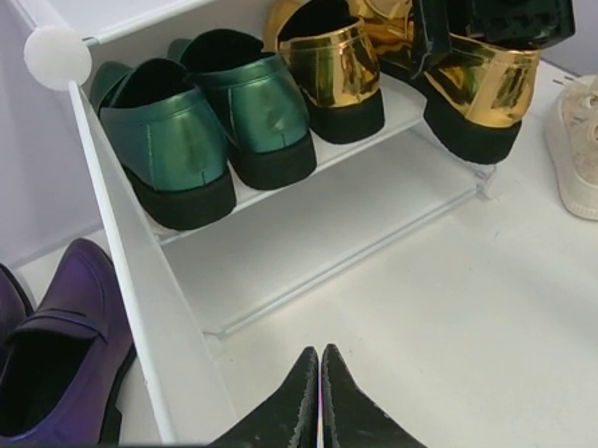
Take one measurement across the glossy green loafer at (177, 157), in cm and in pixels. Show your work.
Real size ≈ 14.2 cm
Opposite edges: (134, 69), (209, 223)
Apparent size = √((209 - 134)² + (223 - 69)²) = 171 px
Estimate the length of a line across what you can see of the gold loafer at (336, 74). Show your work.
Real size ≈ 16.1 cm
Opposite edges: (294, 1), (371, 134)
Apparent size = √((371 - 294)² + (134 - 1)²) = 154 px
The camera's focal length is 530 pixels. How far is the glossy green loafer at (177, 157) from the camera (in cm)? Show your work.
Depth = focal length × real size / apparent size = 530 × 14.2 / 171 = 44.0 cm
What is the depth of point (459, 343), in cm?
53.5
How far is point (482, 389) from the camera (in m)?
0.500
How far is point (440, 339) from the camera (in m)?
0.540
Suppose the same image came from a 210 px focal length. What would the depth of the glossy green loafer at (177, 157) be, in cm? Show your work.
Depth = focal length × real size / apparent size = 210 × 14.2 / 171 = 17.4 cm
